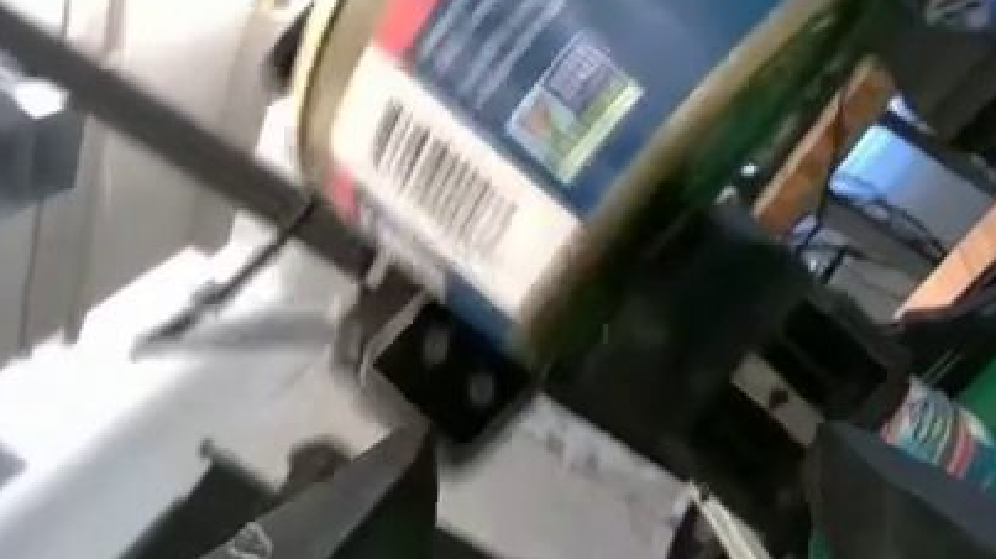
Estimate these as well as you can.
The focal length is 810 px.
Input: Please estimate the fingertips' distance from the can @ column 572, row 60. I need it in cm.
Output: 5.3
